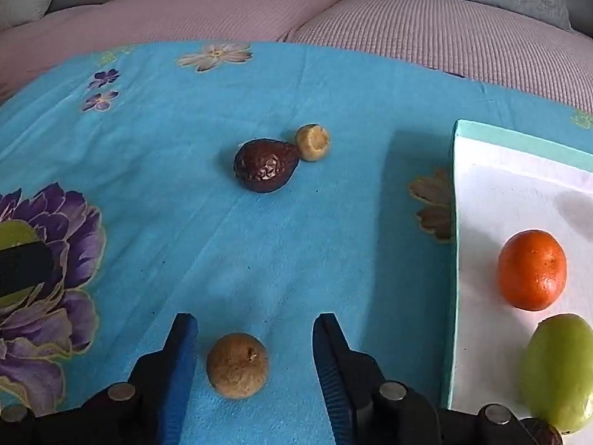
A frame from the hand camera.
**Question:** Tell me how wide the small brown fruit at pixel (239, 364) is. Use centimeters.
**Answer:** 2.4 centimeters

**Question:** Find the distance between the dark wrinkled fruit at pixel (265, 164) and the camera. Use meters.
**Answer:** 0.205 meters

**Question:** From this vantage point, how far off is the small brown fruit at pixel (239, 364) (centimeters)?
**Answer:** 13.2 centimeters

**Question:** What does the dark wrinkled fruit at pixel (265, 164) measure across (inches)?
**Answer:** 1.3 inches

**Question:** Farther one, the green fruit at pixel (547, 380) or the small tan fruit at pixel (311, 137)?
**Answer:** The small tan fruit

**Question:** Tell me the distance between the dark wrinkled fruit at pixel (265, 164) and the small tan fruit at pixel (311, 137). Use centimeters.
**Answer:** 4.5 centimeters

